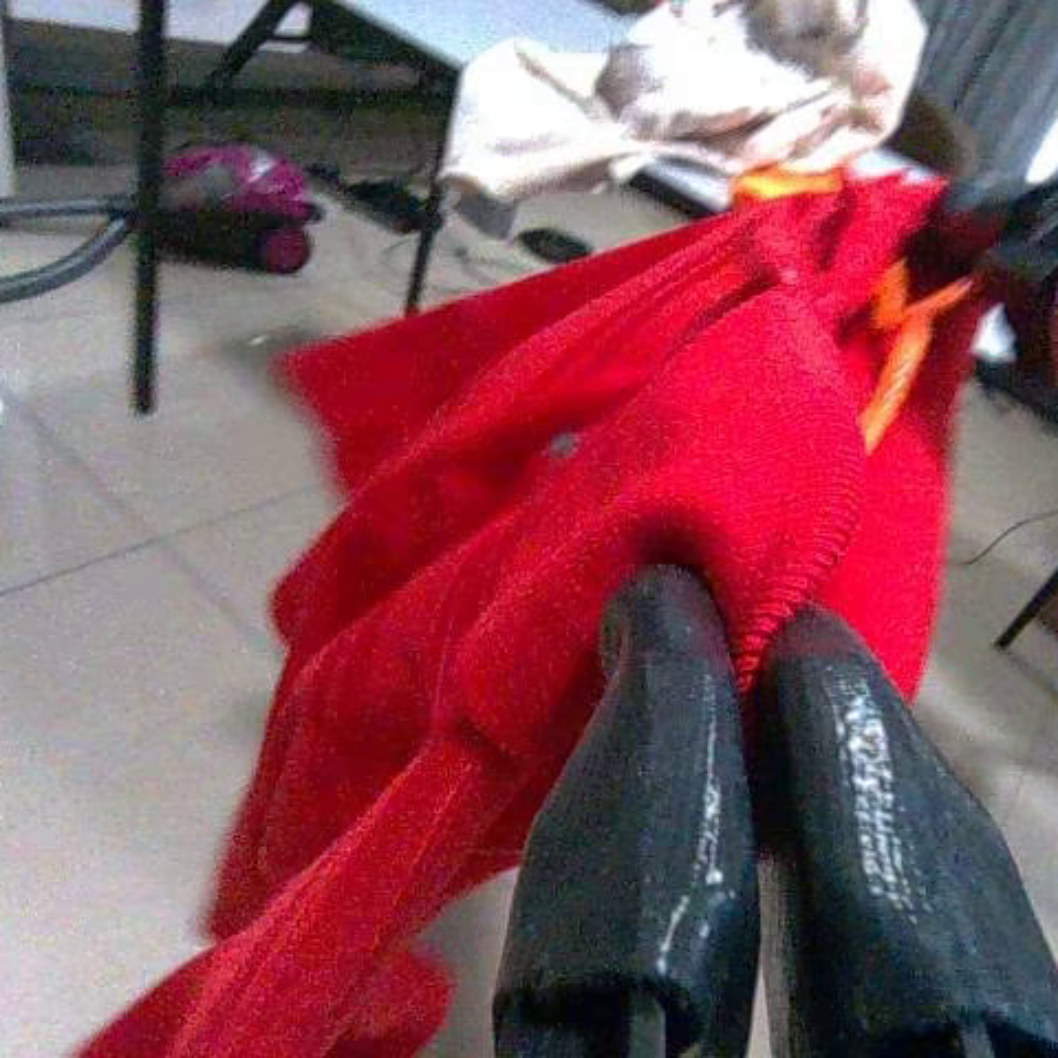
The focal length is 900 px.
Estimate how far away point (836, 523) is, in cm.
9.8
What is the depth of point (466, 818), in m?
0.118
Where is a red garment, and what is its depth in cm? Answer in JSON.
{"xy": [702, 358], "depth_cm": 13.4}
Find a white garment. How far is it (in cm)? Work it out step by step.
Location: (735, 87)
Edges: (455, 114), (916, 69)
Span in the image = √((916 - 455)² + (114 - 69)²) = 463 px
True span ≈ 40.5 cm
Depth = focal length · true span / span in the image = 900 · 40.5 / 463 = 78.7 cm
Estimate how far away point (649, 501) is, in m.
0.102
